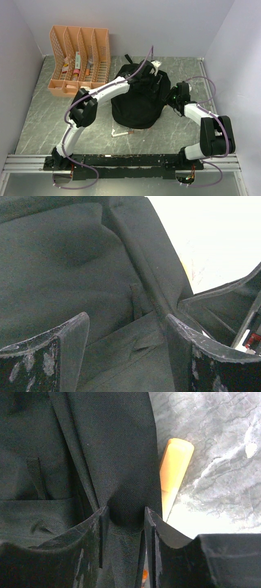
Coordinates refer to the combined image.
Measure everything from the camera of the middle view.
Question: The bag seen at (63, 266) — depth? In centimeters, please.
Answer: 17.6 cm

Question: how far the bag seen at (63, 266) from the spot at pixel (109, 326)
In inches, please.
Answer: 3.0 in

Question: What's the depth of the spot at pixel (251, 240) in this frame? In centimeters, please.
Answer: 29.6 cm

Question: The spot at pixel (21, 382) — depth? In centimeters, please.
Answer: 6.1 cm

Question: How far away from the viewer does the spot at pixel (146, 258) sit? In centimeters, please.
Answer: 20.5 cm

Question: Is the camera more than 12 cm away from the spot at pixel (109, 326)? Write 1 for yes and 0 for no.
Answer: 1

